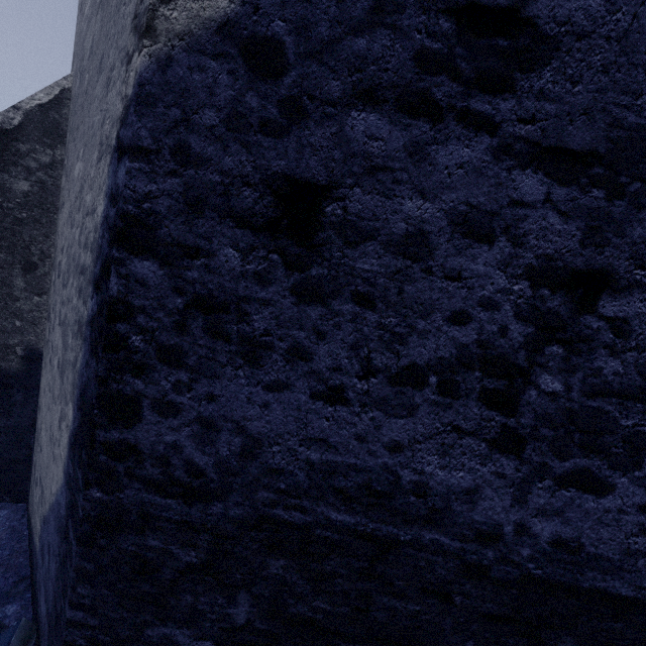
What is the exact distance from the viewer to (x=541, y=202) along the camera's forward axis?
4.65ft

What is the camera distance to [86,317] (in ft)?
6.75

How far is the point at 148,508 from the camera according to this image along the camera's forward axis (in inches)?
69.4

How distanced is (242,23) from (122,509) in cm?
250

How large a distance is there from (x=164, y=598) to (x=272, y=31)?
295cm

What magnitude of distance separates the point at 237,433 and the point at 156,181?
4.29ft

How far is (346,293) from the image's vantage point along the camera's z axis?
1536 mm

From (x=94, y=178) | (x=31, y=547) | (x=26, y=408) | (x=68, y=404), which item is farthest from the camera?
(x=26, y=408)

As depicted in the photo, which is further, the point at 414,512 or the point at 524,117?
the point at 414,512

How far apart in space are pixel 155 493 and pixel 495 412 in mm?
1806

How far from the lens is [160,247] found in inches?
62.7

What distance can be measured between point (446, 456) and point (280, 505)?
890 mm

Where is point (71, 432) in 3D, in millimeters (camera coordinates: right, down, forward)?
(-1701, 740, 2182)

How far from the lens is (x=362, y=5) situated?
1.39 meters

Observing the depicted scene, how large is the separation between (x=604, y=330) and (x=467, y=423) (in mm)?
731

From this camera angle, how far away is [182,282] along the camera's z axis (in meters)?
1.60

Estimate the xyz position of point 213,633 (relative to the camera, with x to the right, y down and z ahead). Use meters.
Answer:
(-0.62, 1.75, 1.82)

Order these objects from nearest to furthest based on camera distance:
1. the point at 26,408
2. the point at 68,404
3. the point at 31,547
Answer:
the point at 68,404, the point at 31,547, the point at 26,408

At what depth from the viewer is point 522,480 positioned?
1.56 meters

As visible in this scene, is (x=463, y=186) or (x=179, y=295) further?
(x=179, y=295)

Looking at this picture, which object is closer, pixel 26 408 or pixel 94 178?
pixel 94 178

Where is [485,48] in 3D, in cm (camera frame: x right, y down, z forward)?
(69, -116, 137)

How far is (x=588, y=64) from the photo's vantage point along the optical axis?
134 cm
